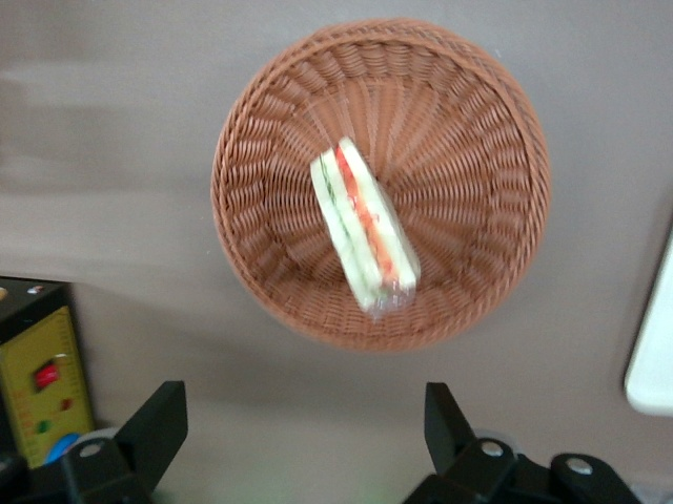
(1) which way from the round reddish-brown woven wicker basket seen at (x=443, y=125) is the gripper in the image, left or right?
1. left 2. right
Solution: 1
(2) Choose right or left: where are the gripper jaws relative to the sandwich in the photo?
1. left 2. right
Solution: 1
(3) Picture-wise, does getting the round reddish-brown woven wicker basket seen at (x=443, y=125) to the sandwich require moving it down or up?
1. up 2. down
Solution: 2
